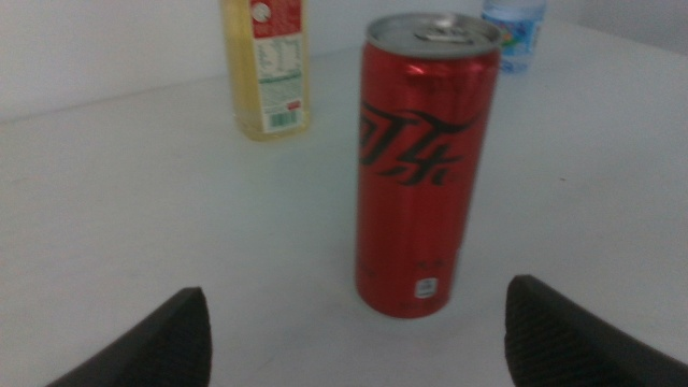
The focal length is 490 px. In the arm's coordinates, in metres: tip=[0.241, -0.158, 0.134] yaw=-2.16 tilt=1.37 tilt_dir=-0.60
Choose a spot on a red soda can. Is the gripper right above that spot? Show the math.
Red soda can: at (431, 52)
Where the gripper would land: below the image
Error right in the image ≈ 0.027 m
Error up in the image ≈ 0.093 m
Image right, in the arm's axes = (cos(yaw), sin(yaw)) = (cos(-2.16), sin(-2.16)) = (-0.556, -0.831)
Image up, in the arm's axes = (-sin(yaw), cos(yaw)) = (0.831, -0.556)
Move = error right · image right + error up · image up = 0.027 · (-0.556, -0.831) + 0.093 · (0.831, -0.556) = (0.062, -0.074) m
New position = tip + move = (0.241, -0.158) + (0.062, -0.074) = (0.303, -0.232) m
Distance to move = √(0.062² + (-0.074)²) = 0.097 m
Lined up (within 0.02 m)? 0.097 ≥ 0.02, so no
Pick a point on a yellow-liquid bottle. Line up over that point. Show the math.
Yellow-liquid bottle: at (266, 39)
Where the gripper would land: below the image
Error right in the image ≈ -0.062 m
Error up in the image ≈ 0.301 m
Image right, in the arm's axes = (cos(yaw), sin(yaw)) = (cos(-2.16), sin(-2.16)) = (-0.556, -0.831)
Image up, in the arm's axes = (-sin(yaw), cos(yaw)) = (0.831, -0.556)
Move = error right · image right + error up · image up = -0.062 · (-0.556, -0.831) + 0.301 · (0.831, -0.556) = (0.285, -0.116) m
New position = tip + move = (0.241, -0.158) + (0.285, -0.116) = (0.526, -0.274) m
Distance to move = √(0.285² + (-0.116)²) = 0.308 m
Lined up already (within 0.02 m)? 0.308 ≥ 0.02, so no
